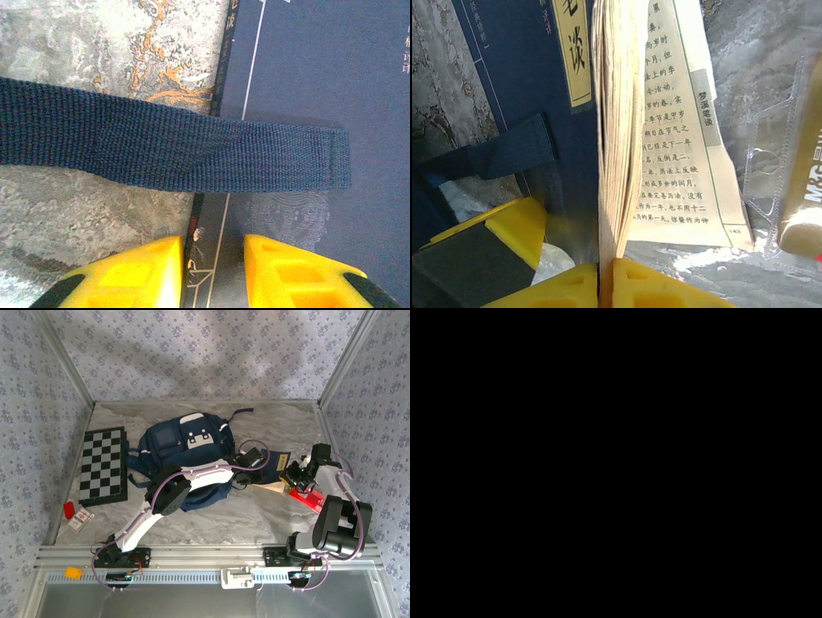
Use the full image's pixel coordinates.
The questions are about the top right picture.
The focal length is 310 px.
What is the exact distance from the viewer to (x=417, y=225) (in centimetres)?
22.9

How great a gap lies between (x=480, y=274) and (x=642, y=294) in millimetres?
100

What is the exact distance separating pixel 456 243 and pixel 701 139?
11.7cm

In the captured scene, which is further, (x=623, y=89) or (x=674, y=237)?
(x=674, y=237)

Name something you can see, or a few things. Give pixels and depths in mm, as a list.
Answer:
- blue book (517, 54): 158 mm

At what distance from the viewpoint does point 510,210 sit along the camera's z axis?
15.9cm

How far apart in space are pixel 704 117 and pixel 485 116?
142 mm

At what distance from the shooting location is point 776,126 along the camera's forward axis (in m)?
0.114

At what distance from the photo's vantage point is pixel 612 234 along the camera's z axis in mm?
95

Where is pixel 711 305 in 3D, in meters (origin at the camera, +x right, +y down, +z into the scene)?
(0.020, 0.032, 0.065)

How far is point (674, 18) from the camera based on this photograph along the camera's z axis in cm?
11.8

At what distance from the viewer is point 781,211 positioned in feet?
0.403

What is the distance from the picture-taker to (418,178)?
248mm

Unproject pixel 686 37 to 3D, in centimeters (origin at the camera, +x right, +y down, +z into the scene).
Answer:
(2.6, -4.4, 11.9)

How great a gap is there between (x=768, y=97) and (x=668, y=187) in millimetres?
57

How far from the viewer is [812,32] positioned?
100mm

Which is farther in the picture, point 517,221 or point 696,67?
point 517,221

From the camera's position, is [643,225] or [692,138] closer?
[692,138]
